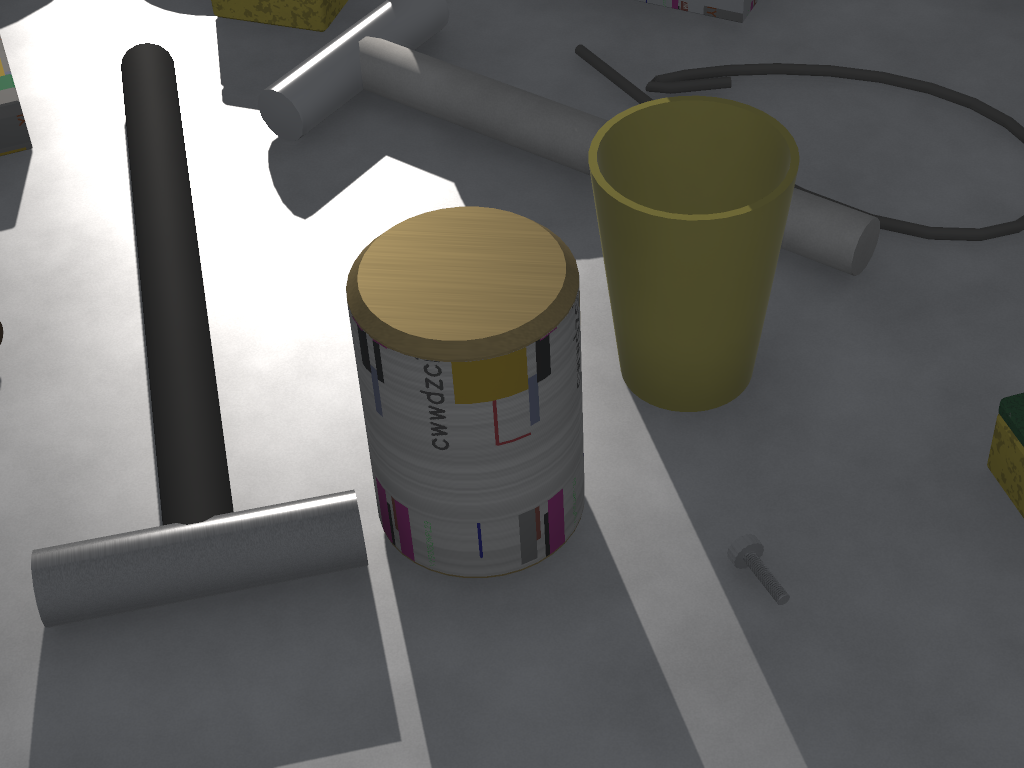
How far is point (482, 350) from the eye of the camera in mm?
518

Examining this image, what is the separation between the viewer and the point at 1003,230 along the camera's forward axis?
71.0cm

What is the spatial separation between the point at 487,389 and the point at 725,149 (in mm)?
160

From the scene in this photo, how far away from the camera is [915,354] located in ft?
2.180

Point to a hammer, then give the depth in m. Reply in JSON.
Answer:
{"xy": [184, 418], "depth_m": 0.621}

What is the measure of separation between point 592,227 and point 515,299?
20.7 centimetres

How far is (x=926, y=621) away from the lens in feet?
1.872

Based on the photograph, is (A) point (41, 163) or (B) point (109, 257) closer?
(B) point (109, 257)

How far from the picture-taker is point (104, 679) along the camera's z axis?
22.39 inches

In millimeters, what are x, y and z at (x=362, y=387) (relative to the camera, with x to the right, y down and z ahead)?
(-48, 1, 557)

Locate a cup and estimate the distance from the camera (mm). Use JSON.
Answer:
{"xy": [691, 263], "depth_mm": 586}

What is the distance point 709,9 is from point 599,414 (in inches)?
11.17

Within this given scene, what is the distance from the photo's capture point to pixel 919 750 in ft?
1.753

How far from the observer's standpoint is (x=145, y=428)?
0.654m

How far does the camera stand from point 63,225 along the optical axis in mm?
749

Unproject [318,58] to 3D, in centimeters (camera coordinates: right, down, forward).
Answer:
(-8.9, -14.9, 78.7)

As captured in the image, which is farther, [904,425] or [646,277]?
[904,425]

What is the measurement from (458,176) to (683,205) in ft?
0.479

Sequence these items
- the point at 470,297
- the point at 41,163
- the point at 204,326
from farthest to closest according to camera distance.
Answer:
1. the point at 41,163
2. the point at 204,326
3. the point at 470,297
